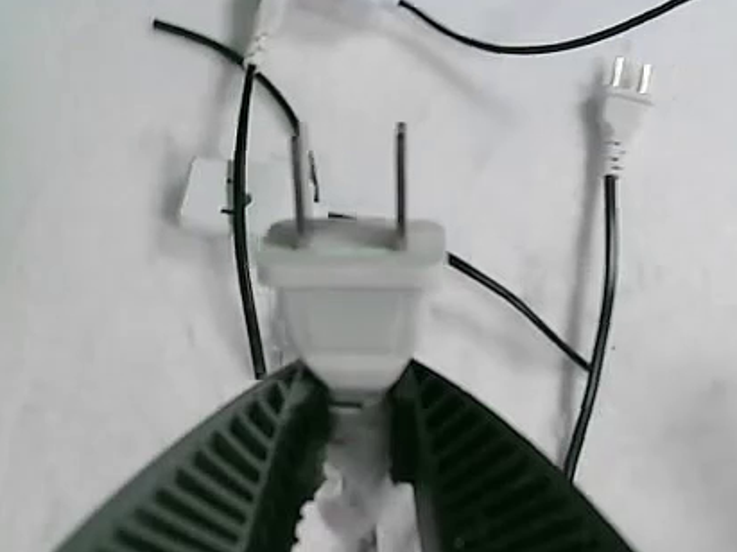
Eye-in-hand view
Input: Please estimate how far the spot at (241, 74) lies from the small white socket located at (201, 194). Measure in mm. Number only.
Output: 54
Input: Camera-to-spot at (241, 74) range? Measure in mm. Number only.
Output: 331
Input: distance camera the small white socket located at (201, 194)
Measure in mm. Number only.
Output: 319
Input: What's the distance to the spot at (562, 215) from the camera position? Measure in mm. Number only.
Output: 332
Input: please estimate depth for the spot at (693, 147)
Measure in mm. Number only.
Output: 339
Input: If I'm looking through this camera, how far away is the spot at (330, 212)? Measure in mm. Number only.
Output: 324
